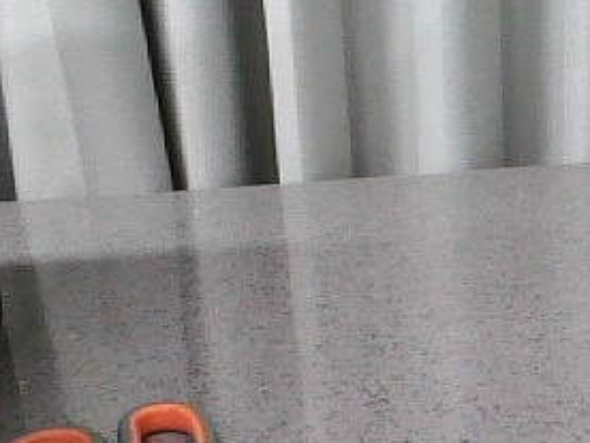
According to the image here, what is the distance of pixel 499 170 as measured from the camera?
760 mm

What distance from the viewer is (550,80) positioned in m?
0.754

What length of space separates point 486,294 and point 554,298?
0.034m

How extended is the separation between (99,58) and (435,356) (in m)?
0.397

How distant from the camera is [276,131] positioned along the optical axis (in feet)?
2.528

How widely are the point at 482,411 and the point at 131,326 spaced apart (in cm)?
19.4

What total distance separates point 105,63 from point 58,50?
0.031 meters

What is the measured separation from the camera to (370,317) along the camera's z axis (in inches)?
19.37

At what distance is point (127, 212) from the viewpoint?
2.348 ft

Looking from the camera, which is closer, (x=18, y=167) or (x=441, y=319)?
(x=441, y=319)

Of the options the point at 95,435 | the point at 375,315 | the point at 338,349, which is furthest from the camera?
the point at 375,315

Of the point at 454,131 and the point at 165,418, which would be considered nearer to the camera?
the point at 165,418

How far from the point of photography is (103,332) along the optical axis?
50.3cm

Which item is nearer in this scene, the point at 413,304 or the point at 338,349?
the point at 338,349

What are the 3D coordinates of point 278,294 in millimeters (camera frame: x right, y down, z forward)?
(-8, 37, 538)

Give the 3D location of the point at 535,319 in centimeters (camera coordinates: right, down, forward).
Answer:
(11.1, 4.5, 47.3)

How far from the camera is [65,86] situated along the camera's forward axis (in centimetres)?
75.3

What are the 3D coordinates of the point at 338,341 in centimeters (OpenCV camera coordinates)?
(2.0, 5.4, 46.9)

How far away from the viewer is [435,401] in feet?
1.306

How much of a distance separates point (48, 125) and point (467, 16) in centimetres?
30.3

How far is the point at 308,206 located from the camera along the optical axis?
2.296 ft

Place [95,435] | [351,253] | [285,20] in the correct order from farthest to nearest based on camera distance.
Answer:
1. [285,20]
2. [351,253]
3. [95,435]

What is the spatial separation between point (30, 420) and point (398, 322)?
0.168m
